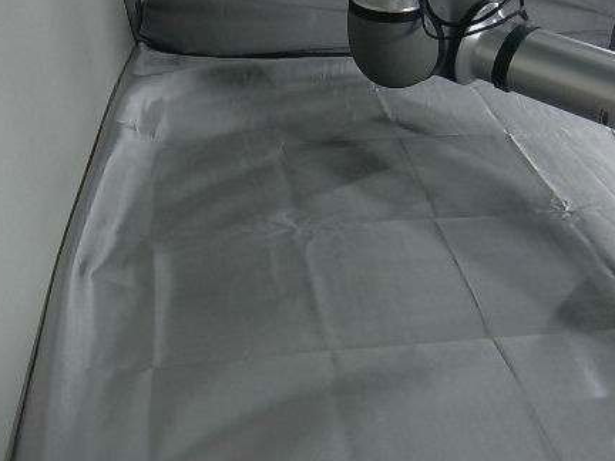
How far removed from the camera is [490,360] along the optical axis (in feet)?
2.275

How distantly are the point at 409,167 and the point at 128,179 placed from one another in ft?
1.324

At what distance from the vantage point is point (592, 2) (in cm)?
132.7

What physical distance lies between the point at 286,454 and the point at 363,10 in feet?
1.786

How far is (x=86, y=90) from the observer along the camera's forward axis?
33.13 inches

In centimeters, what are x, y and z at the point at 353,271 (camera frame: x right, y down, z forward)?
(5.4, 4.8, 78.5)

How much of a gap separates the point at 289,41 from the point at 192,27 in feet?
0.622

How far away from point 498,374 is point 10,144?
52.3 cm

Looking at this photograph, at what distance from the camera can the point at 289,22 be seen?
128.2 centimetres

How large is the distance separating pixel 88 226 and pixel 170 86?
0.386 meters

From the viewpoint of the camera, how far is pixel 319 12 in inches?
50.41

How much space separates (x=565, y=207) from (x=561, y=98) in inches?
5.81

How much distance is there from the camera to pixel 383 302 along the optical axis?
0.748 meters

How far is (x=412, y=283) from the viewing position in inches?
30.51

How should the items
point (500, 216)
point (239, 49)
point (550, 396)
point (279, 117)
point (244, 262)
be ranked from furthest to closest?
1. point (239, 49)
2. point (279, 117)
3. point (500, 216)
4. point (244, 262)
5. point (550, 396)

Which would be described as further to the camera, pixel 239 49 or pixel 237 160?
pixel 239 49

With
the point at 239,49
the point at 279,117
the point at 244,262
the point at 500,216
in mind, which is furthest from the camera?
the point at 239,49

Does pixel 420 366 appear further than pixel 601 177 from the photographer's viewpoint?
No

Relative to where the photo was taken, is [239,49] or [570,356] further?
[239,49]

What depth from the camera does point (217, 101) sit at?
3.570 ft

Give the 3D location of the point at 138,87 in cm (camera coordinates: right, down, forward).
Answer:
(-26.7, -22.7, 102.8)

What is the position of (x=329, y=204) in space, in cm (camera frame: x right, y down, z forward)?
(2.9, -3.5, 88.9)

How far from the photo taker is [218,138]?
3.269 feet
